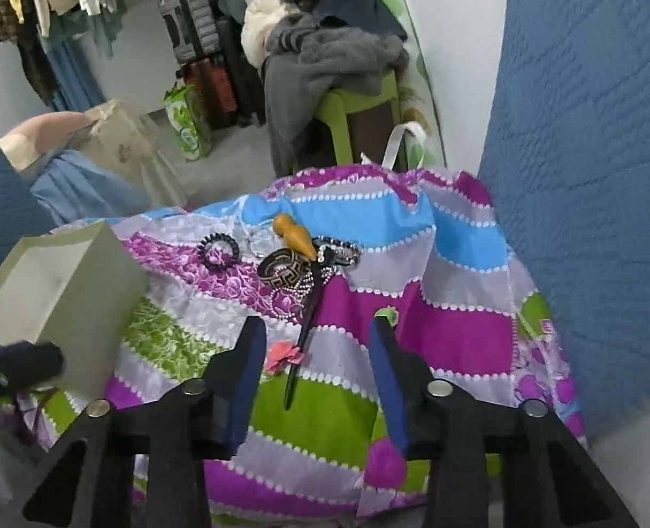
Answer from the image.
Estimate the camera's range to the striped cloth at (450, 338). 27.1 cm
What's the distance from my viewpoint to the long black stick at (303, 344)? 29.3 cm
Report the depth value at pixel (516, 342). 24.6 cm
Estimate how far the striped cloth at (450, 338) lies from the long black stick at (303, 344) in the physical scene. 13.2 cm
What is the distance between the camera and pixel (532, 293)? 25.9 cm
